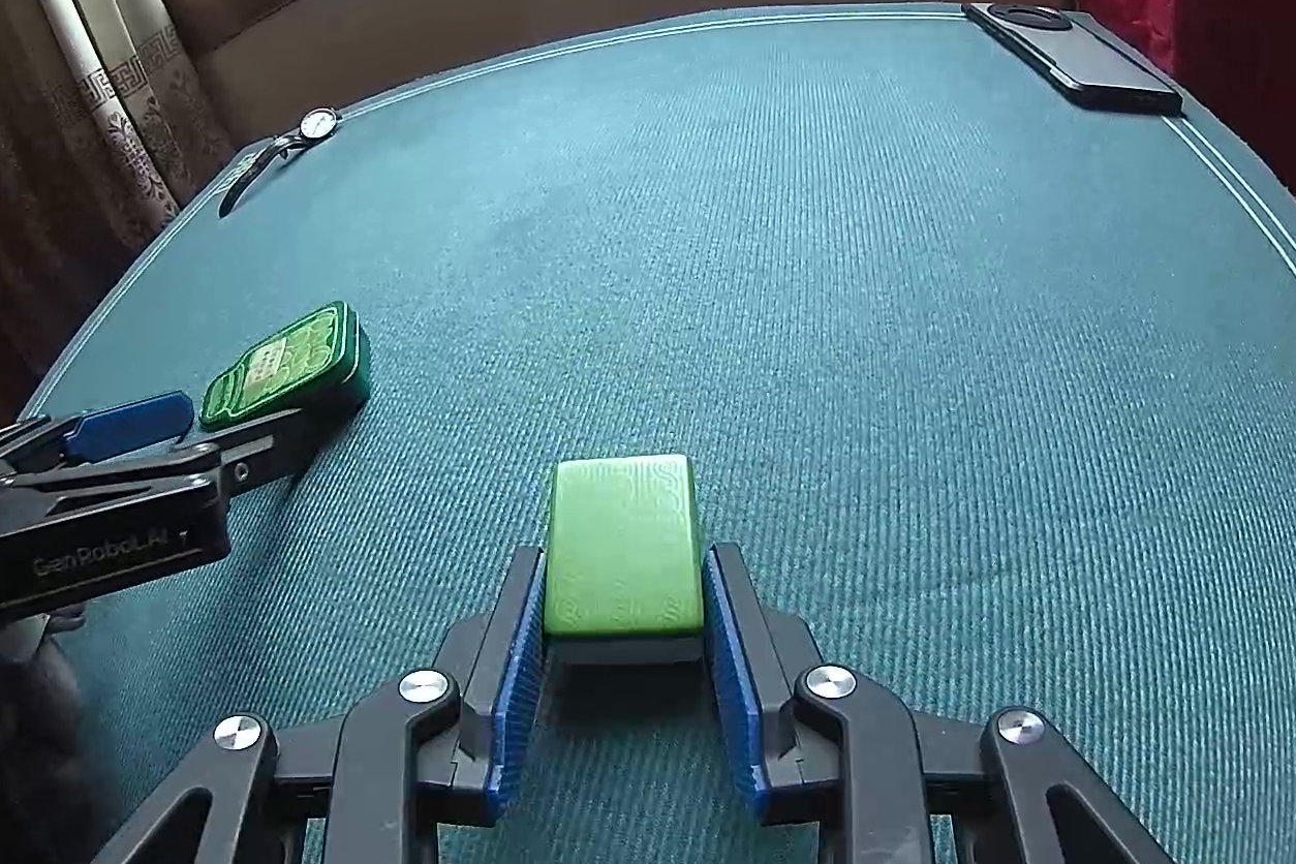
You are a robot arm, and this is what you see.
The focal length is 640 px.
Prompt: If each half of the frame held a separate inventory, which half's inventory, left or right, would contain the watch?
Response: Left

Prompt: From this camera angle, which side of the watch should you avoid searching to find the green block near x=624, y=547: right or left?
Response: Left

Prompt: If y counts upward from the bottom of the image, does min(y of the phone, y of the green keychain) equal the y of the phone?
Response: No

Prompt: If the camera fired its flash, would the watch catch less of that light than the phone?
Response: Yes

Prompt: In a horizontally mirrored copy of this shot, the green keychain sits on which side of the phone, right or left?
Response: Right

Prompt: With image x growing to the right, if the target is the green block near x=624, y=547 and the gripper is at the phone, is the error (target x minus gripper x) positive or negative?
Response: Negative

